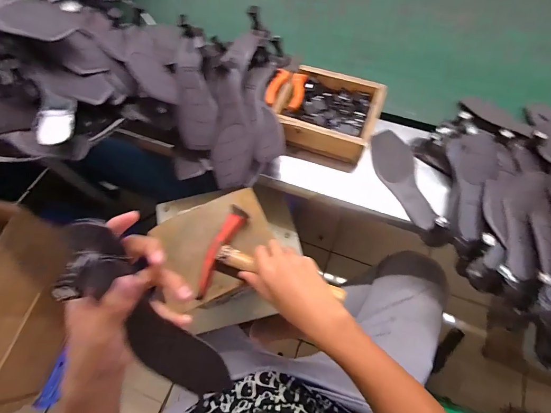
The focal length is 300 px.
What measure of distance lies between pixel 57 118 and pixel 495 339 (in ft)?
4.550

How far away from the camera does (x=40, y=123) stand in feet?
1.486

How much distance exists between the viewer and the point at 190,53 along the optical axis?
0.542 metres

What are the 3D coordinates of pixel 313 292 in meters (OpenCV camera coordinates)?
(0.047, 0.107, 0.375)

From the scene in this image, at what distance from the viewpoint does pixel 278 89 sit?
546mm

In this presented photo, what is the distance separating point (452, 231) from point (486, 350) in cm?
91.9

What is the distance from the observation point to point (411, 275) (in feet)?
2.005

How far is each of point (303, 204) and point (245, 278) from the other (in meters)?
0.860

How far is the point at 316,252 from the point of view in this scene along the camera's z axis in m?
1.290

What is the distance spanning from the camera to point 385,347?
529mm

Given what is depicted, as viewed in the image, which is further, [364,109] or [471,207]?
[364,109]

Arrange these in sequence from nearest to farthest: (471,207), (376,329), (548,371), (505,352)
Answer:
(471,207) → (376,329) → (548,371) → (505,352)

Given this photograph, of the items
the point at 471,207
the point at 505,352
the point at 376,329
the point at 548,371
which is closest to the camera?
the point at 471,207

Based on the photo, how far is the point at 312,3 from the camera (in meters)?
0.752

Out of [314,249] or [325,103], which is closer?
[325,103]

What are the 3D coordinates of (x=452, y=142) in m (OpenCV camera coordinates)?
(0.304, -0.110, 0.516)

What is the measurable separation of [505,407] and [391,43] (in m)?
1.250

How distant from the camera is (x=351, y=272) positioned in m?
1.253

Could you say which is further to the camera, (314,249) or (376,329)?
(314,249)

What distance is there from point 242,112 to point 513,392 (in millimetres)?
1332

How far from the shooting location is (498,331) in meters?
1.022

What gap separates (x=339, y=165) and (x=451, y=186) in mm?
192

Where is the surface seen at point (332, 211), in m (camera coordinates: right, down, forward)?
(0.238, 0.021, 1.246)
